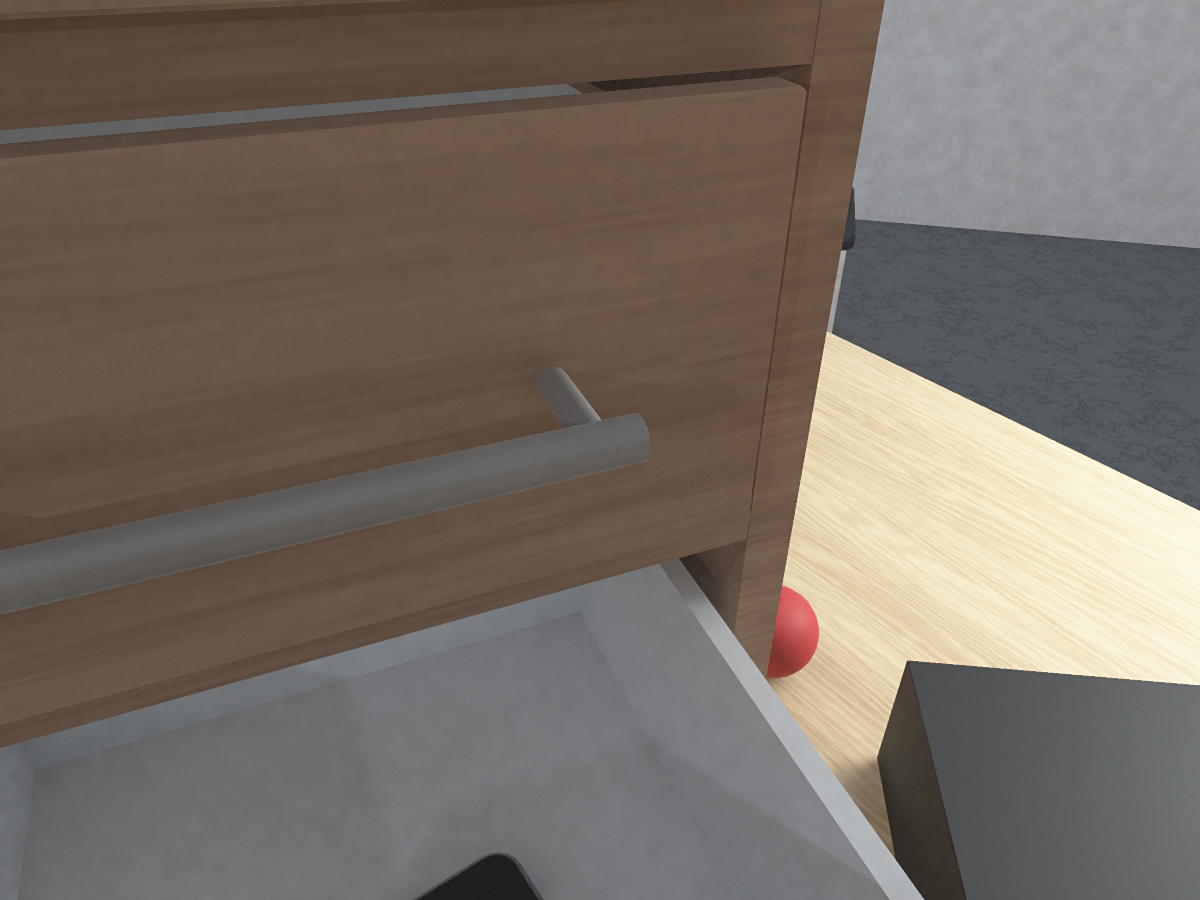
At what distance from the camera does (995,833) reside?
1.373ft

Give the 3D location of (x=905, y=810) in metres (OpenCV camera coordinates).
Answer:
(0.174, 0.205, 0.492)

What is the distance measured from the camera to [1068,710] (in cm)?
47.9

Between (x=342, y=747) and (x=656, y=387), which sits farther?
(x=342, y=747)

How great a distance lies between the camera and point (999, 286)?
2812 mm

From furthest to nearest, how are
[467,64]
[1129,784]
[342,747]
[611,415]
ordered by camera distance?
[1129,784], [342,747], [611,415], [467,64]

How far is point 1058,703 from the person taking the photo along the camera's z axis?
483 mm

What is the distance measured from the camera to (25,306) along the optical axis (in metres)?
0.157

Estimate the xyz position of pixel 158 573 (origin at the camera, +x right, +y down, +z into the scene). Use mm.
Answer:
(-80, 22, 157)

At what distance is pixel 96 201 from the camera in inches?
5.99

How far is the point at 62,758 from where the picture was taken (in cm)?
36.1

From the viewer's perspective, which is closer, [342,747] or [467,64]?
[467,64]

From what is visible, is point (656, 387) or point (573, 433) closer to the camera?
point (573, 433)

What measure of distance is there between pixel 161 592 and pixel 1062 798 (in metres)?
0.432

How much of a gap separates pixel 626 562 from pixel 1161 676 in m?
0.541

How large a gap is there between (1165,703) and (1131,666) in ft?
0.527

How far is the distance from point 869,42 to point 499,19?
0.092m

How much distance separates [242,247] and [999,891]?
0.417 metres

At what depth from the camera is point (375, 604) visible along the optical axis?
8.91 inches

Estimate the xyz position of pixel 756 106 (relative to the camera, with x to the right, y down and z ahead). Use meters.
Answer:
(0.035, -0.076, 0.192)

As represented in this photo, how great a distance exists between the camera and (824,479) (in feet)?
2.661

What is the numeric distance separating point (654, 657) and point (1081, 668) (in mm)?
438

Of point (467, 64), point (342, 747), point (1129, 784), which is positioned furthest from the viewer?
point (1129, 784)
